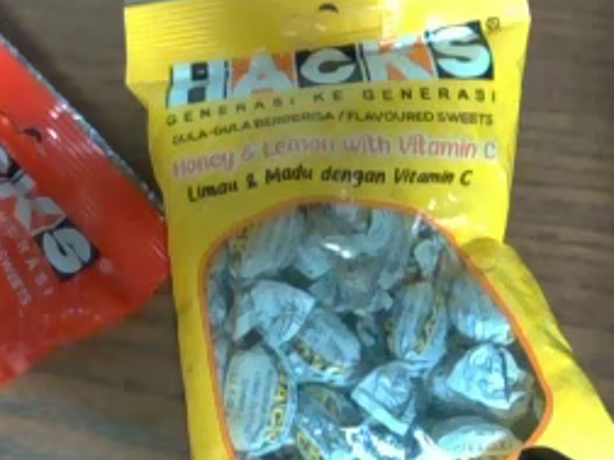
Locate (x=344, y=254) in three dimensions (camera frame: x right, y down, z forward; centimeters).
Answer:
(0.9, 0.6, 21.2)

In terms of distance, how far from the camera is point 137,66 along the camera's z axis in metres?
0.23

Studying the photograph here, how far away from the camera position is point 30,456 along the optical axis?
0.701 feet

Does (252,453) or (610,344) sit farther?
(610,344)

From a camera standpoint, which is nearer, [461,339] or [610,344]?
[461,339]

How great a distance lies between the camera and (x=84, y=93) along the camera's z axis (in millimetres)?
243

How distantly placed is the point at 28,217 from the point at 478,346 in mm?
121

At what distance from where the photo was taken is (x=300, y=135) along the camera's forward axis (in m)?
0.22

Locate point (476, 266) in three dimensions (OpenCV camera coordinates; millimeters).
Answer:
(42, 9, 219)

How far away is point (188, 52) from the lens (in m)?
0.23

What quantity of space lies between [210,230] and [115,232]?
0.100 ft

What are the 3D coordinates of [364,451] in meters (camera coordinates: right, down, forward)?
(0.013, 0.054, 0.203)

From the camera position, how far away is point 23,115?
0.21 meters

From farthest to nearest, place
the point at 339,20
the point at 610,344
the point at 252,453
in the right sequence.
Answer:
the point at 610,344 > the point at 339,20 > the point at 252,453

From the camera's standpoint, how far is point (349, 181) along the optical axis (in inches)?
8.41

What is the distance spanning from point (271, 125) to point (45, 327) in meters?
0.08

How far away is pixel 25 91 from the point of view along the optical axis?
0.707 feet

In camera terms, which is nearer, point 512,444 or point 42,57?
point 512,444

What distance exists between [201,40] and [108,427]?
11.6cm

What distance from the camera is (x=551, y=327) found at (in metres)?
0.22

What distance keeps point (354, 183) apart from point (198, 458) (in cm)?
8.2

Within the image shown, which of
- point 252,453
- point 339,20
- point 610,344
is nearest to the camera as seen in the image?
point 252,453

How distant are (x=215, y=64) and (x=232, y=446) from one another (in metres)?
0.11
